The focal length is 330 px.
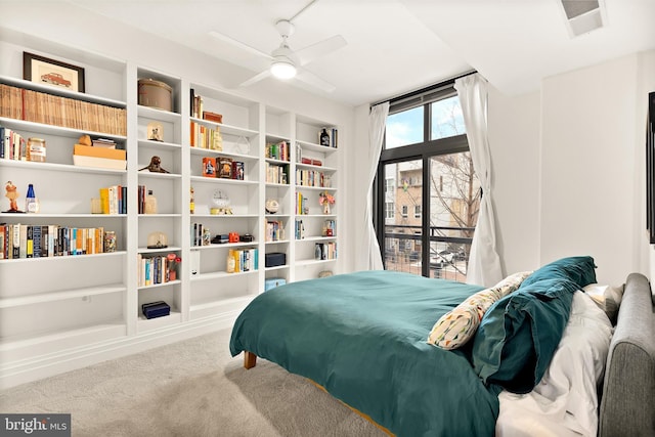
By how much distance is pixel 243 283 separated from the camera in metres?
4.03

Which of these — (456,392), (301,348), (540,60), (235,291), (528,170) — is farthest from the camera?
(235,291)

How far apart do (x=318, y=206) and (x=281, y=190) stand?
0.72m

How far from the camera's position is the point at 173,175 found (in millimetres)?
3143

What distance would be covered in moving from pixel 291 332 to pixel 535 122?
308 cm

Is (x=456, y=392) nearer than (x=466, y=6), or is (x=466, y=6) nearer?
(x=456, y=392)

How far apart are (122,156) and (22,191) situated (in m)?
0.75

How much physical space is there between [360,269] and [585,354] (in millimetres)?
3506

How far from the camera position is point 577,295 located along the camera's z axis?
1.63m

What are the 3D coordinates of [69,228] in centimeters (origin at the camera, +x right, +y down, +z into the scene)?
(-205, 8, 261)

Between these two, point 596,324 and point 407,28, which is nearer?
point 596,324

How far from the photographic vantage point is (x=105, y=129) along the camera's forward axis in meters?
2.78

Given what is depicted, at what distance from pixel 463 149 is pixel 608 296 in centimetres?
246

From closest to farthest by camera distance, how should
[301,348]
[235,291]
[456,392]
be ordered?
1. [456,392]
2. [301,348]
3. [235,291]

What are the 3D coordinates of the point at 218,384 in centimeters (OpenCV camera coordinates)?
(-76, 116, 230)

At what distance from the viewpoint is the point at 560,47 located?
249 cm

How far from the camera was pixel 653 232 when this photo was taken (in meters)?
1.23

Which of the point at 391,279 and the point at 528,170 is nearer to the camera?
the point at 391,279

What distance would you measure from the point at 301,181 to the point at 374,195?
3.69ft

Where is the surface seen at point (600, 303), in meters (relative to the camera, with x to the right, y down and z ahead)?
(1.40, 0.44, 1.69)

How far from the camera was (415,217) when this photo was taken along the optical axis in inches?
171

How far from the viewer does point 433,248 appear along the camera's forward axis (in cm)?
414

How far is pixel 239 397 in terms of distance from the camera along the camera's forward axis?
6.99 feet
